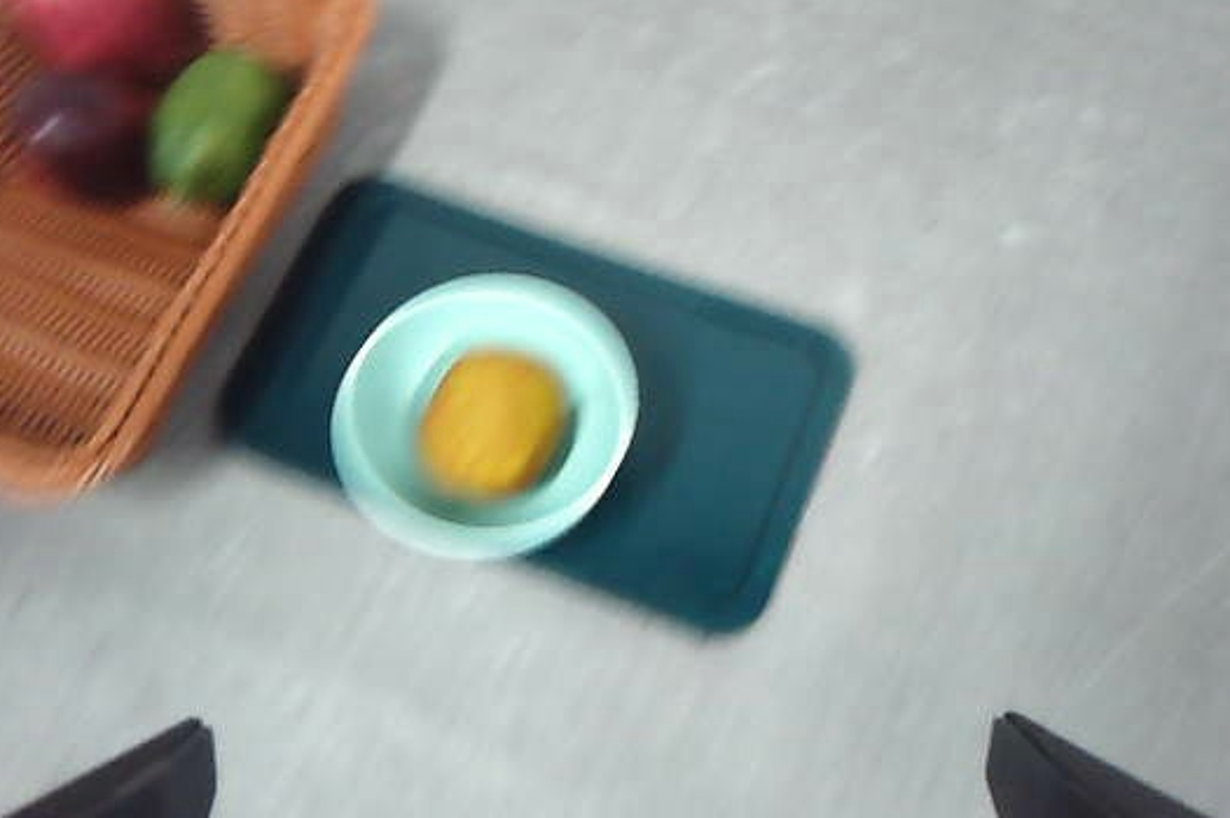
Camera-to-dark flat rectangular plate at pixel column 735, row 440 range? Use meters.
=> 0.483 m from the camera.
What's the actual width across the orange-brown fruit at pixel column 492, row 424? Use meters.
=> Maybe 0.058 m.
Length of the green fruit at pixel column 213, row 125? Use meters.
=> I make the green fruit at pixel column 213, row 125 about 0.074 m.
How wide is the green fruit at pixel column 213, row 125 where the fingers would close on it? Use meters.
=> 0.049 m, roughly.
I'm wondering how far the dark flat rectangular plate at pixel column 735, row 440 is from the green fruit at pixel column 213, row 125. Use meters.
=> About 0.275 m apart.
